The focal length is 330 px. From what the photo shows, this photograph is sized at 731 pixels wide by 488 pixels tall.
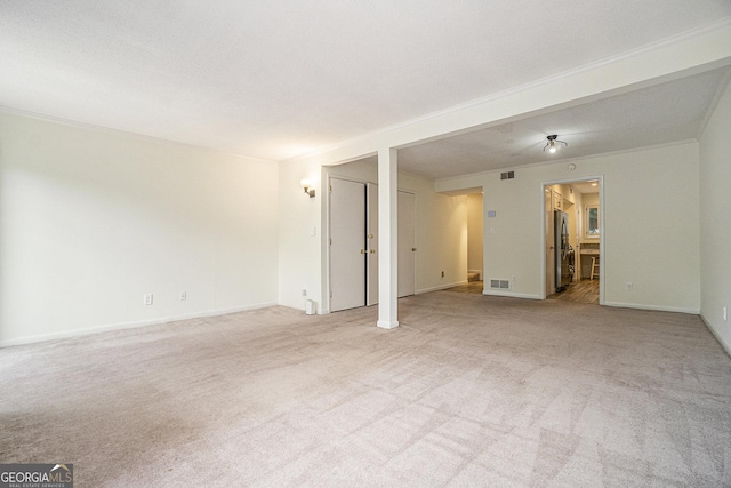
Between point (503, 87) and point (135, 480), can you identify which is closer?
point (135, 480)

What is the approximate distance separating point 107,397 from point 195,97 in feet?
8.96

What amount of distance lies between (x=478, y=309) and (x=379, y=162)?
2.97 meters

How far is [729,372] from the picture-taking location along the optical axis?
2699 millimetres

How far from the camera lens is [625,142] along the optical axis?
16.4 feet

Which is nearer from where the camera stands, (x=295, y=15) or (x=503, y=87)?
(x=295, y=15)

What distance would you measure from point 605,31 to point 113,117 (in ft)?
15.8

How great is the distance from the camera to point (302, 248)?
552 centimetres

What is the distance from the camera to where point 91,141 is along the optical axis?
4.05 m

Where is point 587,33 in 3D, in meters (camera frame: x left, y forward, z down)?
(-1.57, 2.30, -1.48)

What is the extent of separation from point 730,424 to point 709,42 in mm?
2496

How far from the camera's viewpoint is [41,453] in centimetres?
172

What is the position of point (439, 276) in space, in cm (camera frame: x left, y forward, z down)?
(-176, 780, 76)

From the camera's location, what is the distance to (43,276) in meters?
3.72

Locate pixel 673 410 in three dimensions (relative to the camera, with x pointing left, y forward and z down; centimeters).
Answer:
(-199, 211, 108)

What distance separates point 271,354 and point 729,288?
441cm

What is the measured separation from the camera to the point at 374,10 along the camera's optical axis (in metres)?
2.06

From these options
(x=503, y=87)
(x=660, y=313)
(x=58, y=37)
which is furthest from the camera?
(x=660, y=313)

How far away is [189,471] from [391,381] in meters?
1.48

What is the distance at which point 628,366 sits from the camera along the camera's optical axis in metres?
2.88

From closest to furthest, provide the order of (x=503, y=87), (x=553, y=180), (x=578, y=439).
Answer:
1. (x=578, y=439)
2. (x=503, y=87)
3. (x=553, y=180)

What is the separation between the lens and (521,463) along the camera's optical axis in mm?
1621

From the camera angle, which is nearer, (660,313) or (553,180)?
(660,313)
